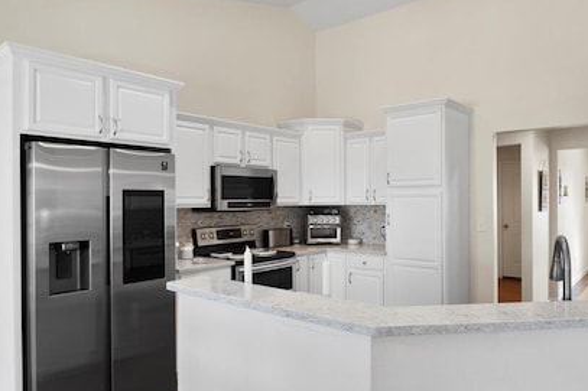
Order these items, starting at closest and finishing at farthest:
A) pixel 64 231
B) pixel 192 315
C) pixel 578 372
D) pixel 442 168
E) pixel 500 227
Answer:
pixel 578 372
pixel 192 315
pixel 64 231
pixel 442 168
pixel 500 227

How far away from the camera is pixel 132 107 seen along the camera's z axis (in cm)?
344

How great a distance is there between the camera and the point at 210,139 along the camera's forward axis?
4.39 metres

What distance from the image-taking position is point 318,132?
5.25m

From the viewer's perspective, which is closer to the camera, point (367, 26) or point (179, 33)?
point (179, 33)

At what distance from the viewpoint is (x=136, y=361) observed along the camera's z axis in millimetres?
3361

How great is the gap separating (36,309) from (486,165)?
3.76 meters

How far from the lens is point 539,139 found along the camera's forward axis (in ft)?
20.5

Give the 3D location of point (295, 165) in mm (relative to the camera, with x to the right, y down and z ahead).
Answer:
(21, -321, 5258)

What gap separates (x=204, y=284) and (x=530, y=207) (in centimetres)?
533

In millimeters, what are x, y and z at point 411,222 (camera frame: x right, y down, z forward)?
(1065, 250, 4418)

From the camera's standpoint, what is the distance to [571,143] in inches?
251

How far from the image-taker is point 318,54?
5934 millimetres

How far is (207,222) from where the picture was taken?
4.73 meters

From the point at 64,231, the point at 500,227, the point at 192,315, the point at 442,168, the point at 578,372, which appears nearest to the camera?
the point at 578,372

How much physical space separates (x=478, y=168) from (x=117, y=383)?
11.4 feet

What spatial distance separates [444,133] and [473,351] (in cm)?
304

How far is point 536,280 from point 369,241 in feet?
7.12

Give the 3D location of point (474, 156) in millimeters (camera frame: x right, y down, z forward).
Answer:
(1707, -367, 4577)

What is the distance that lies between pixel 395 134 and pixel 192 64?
2.00m

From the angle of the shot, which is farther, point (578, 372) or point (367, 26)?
point (367, 26)

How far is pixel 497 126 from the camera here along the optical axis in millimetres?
4425

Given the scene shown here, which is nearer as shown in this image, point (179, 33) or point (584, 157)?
point (179, 33)
